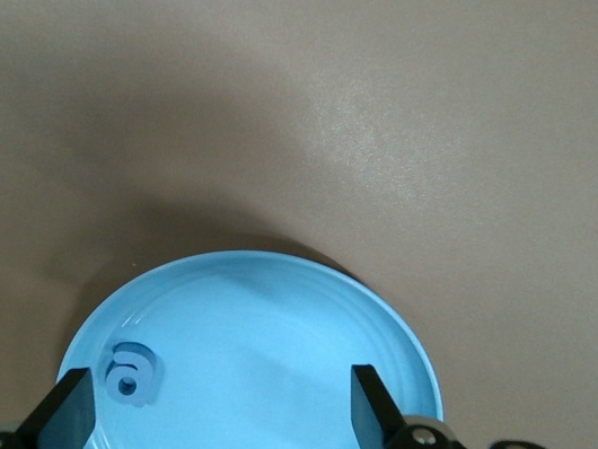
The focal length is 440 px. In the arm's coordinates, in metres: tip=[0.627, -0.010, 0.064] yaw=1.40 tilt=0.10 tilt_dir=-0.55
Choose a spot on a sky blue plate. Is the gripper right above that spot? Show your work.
Sky blue plate: pixel (272, 324)
Going straight down, the gripper lands at: (234, 303)
Gap right in the image ≈ 0.020 m
Gap up in the image ≈ -0.013 m
Image right, in the arm's axes = (cos(yaw), sin(yaw)) = (cos(1.40), sin(1.40)) = (0.170, 0.985)
Image up, in the arm's axes = (-sin(yaw), cos(yaw)) = (-0.985, 0.170)
Move = gap right · image right + gap up · image up = 0.020 · (0.170, 0.985) + (-0.013) · (-0.985, 0.170) = (0.016, 0.017) m
New position = tip + move = (0.627, -0.010) + (0.016, 0.017) = (0.643, 0.007) m
Length of the move = √(0.016² + 0.017²) = 0.023 m
Lined up (within 0.02 m)? 0.023 ≥ 0.02, so no
